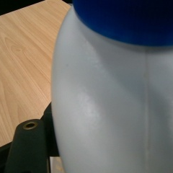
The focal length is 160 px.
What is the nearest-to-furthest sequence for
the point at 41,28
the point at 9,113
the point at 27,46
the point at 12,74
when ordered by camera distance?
the point at 9,113 → the point at 12,74 → the point at 27,46 → the point at 41,28

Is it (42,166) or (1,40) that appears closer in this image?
(42,166)

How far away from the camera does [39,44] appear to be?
1.202ft

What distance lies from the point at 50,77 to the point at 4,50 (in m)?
0.137

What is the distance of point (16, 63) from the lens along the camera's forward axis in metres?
0.335

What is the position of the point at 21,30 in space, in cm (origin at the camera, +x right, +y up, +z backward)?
(-15.8, 13.9, -40.5)

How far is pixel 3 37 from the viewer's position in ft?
1.284

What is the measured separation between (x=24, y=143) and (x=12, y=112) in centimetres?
22.0

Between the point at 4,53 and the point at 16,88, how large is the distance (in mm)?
111

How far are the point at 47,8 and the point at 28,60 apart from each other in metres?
0.215

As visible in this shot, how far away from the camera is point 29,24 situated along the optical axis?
41.6 centimetres

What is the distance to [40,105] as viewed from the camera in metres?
0.269

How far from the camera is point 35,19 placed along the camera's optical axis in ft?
1.413

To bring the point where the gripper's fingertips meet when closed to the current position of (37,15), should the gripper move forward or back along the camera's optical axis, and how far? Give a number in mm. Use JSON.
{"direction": "forward", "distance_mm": 333}

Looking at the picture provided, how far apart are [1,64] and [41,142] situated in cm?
31.5

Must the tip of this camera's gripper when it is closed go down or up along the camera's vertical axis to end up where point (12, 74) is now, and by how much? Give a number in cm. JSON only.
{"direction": "up", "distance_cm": 2.9}

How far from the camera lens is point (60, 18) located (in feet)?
1.406

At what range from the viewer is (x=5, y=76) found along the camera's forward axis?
1.033ft

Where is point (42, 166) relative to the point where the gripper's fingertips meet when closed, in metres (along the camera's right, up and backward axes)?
(-0.037, -0.021, 0.054)

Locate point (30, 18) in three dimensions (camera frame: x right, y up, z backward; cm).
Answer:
(-14.6, 17.9, -43.3)

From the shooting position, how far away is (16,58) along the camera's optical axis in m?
0.344

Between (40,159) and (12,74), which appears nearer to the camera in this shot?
(40,159)

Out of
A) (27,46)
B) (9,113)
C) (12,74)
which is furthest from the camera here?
(27,46)

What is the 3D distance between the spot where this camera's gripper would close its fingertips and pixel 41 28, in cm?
35.7

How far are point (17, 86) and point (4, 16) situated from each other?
0.846ft

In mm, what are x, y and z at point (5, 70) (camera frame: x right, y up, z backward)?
(-156, 32, -325)
